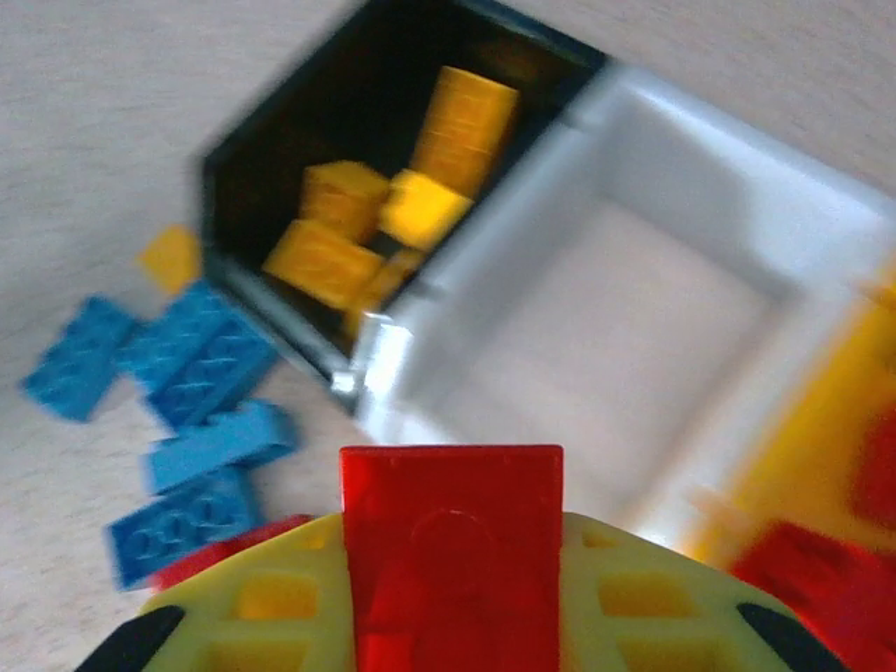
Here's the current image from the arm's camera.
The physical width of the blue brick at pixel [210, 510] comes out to 0.03 meters.
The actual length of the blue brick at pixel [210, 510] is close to 0.07 meters.
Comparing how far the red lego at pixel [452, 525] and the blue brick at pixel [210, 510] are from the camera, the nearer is the red lego.
